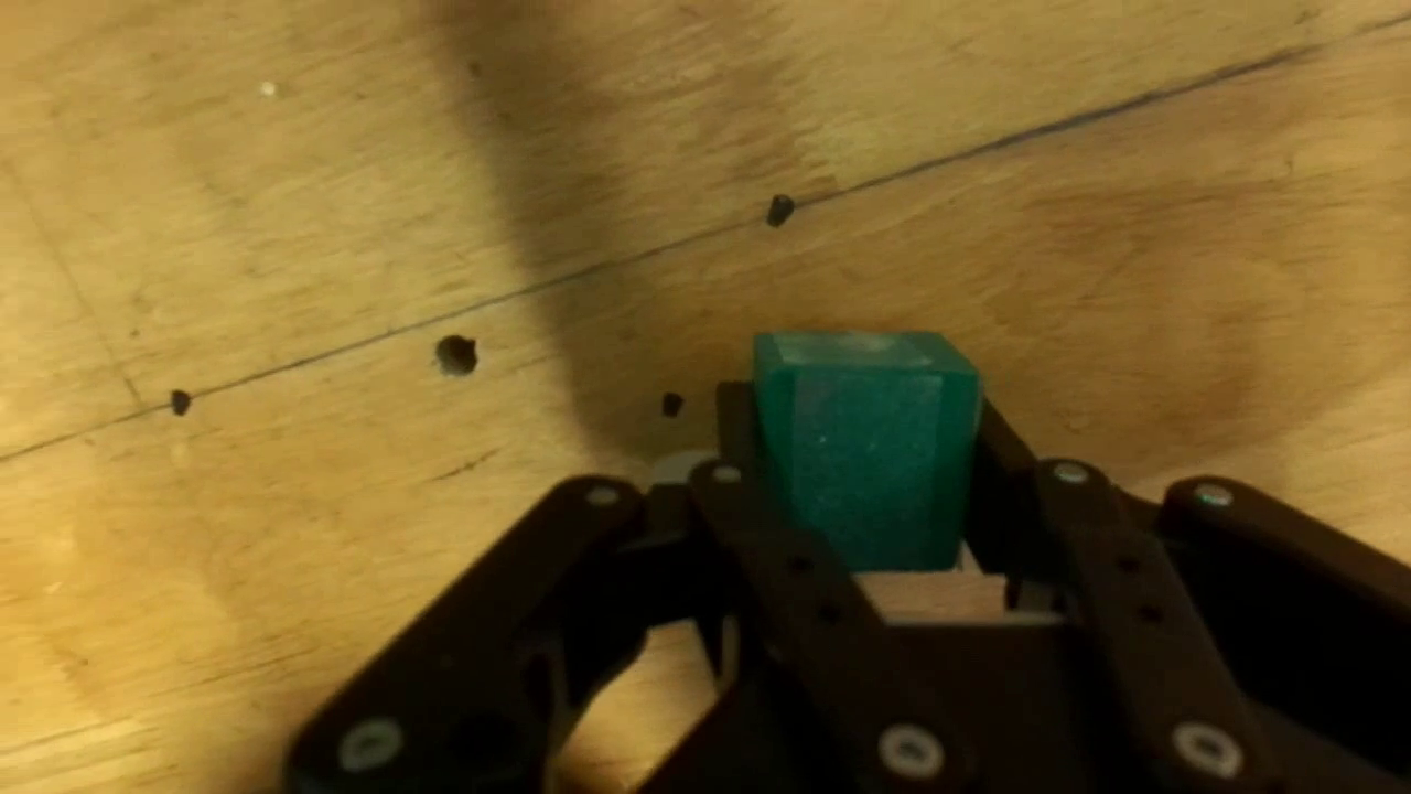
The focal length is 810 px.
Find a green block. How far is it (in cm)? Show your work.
Location: (869, 398)
Opposite edges: (764, 452), (971, 452)
Size in the image = 971 - 764 = 207 px
Physical size: about 3.6 cm
Depth = focal length * physical size / size in the image = 810 * 3.6 / 207 = 14.1 cm
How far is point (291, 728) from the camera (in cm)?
21.7
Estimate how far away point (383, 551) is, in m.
0.199
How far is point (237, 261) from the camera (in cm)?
18.3
